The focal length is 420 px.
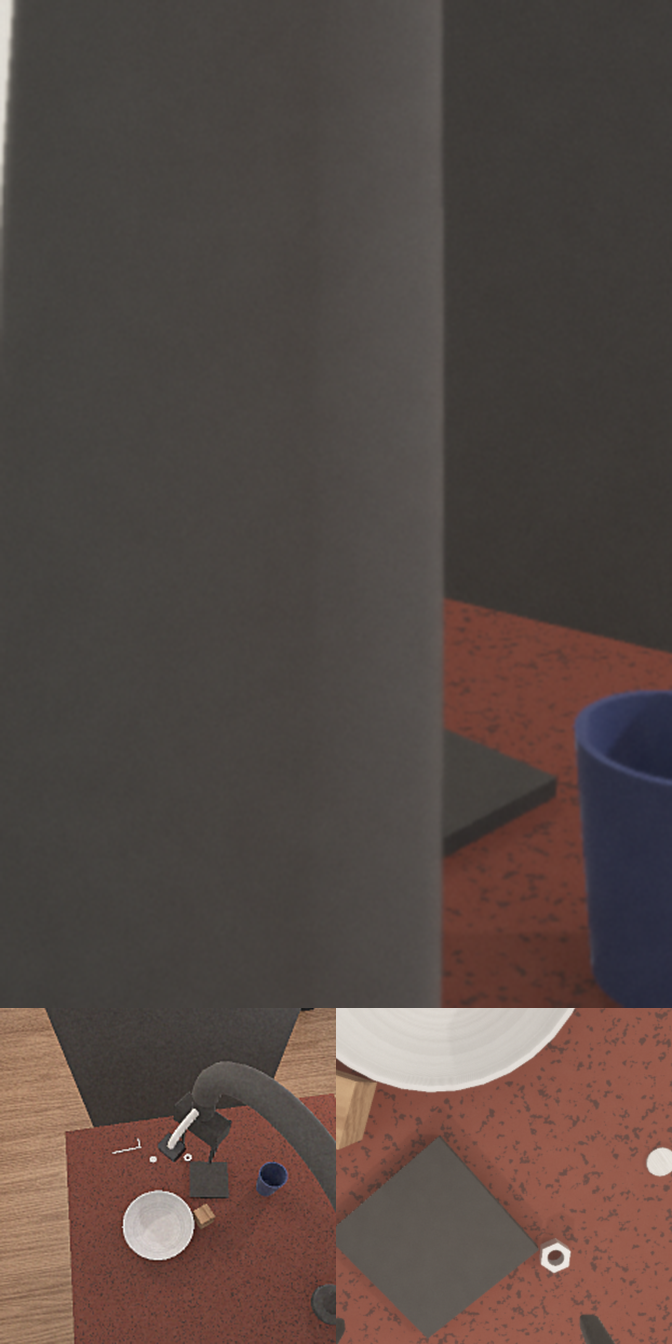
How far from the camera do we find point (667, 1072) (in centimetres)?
28.4

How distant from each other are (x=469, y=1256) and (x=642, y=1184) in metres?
0.132

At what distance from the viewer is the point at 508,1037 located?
25.1cm

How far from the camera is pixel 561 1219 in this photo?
302mm

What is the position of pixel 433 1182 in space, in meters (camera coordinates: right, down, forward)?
(-0.048, 0.004, 0.282)

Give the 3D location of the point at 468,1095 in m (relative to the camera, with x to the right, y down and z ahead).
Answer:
(-0.024, -0.054, 0.280)

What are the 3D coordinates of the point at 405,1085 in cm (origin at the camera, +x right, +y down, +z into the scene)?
(-5.5, -5.1, 23.1)

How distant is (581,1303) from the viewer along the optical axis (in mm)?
316

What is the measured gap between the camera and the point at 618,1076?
283 millimetres

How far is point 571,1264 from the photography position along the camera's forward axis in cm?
31.0

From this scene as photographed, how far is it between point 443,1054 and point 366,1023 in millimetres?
50

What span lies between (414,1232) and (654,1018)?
8.42 inches

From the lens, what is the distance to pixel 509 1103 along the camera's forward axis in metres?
0.283

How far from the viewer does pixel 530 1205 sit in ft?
0.980

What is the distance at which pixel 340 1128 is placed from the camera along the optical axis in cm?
23.1
